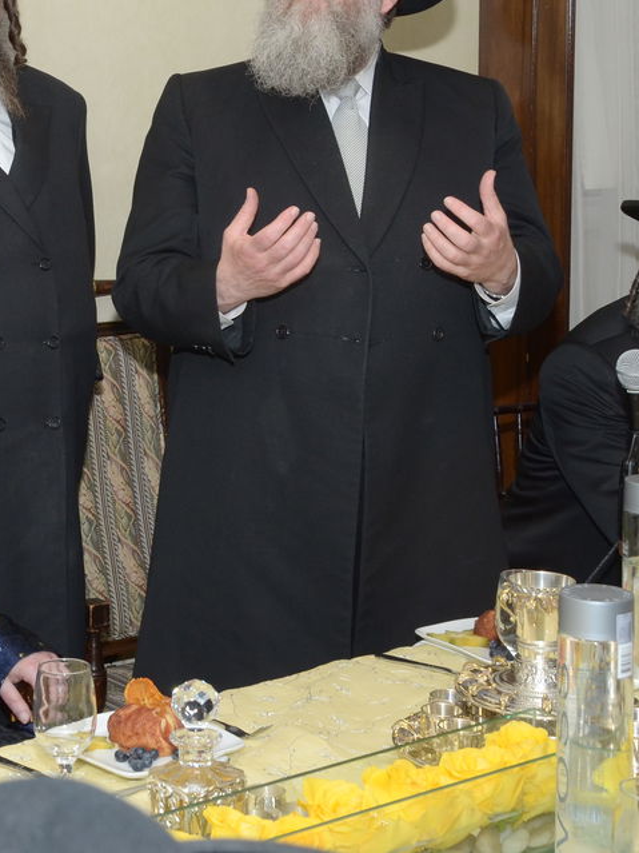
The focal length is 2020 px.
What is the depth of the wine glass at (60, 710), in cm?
214.4
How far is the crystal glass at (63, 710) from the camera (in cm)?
214.4
